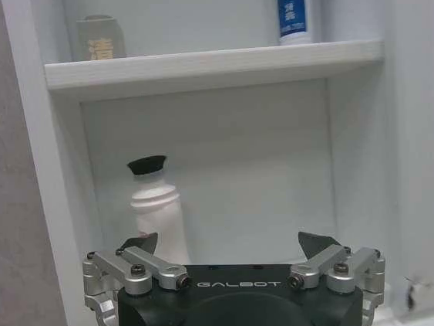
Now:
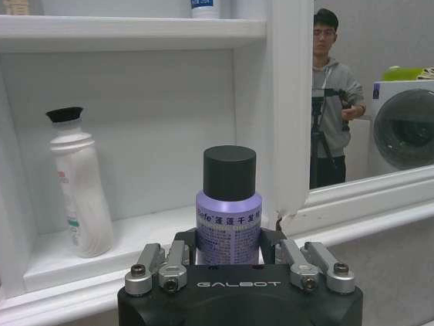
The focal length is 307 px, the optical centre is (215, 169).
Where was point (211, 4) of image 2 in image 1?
[304, 29]
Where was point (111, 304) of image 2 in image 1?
out of view
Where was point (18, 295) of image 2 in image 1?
out of view
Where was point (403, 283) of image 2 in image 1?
out of view
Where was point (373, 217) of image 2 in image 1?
out of view
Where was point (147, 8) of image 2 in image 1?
[232, 42]
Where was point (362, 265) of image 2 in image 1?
out of view
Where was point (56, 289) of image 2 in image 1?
out of view
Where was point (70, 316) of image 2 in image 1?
out of view
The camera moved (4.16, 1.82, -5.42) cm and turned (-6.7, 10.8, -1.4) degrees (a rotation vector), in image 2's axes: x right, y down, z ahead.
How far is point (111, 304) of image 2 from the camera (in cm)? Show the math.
In image 1: out of view, so can't triangulate
Depth by eye: about 29.7 cm
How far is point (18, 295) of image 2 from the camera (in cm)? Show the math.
In image 1: out of view, so can't triangulate
Depth by eye: about 29.5 cm
